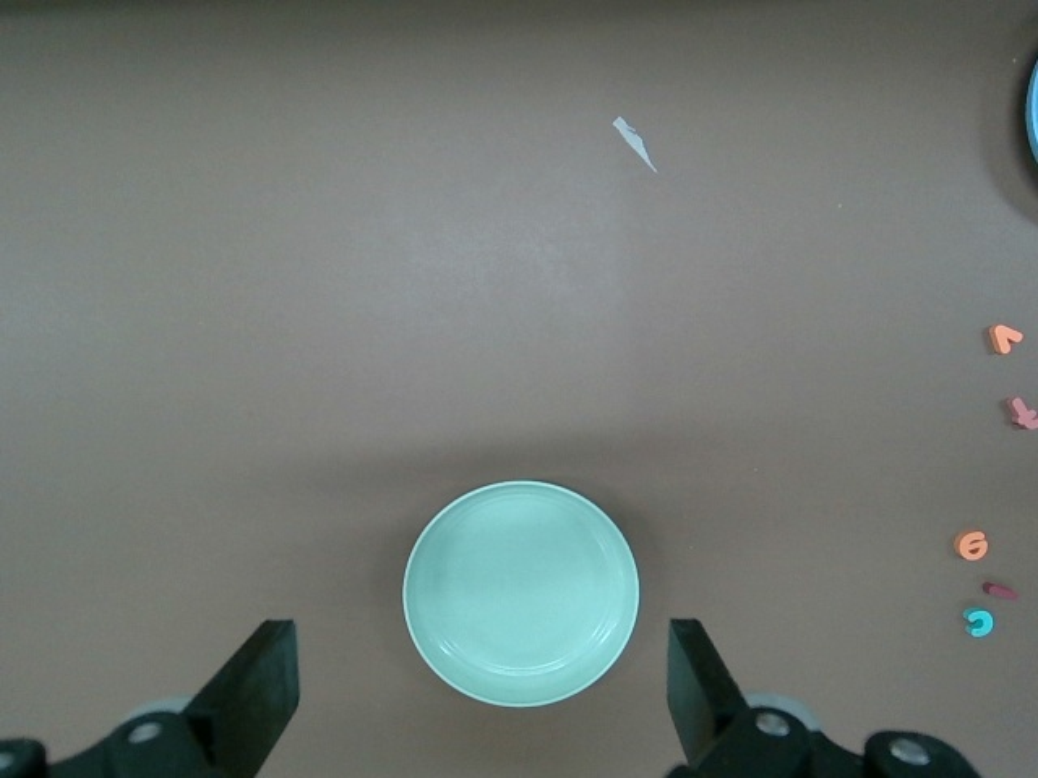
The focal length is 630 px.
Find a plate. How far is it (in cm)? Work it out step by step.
Pixel: (521, 579)
Edge pixels: (404, 594), (638, 594)
Apparent size = 638 - 404 = 234 px
True size ≈ 19.6 cm
Distance from the camera = focal length × true size / apparent size = 630 × 19.6 / 234 = 52.8 cm
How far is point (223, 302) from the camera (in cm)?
51.7
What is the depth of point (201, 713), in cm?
11.4
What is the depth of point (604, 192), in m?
0.518
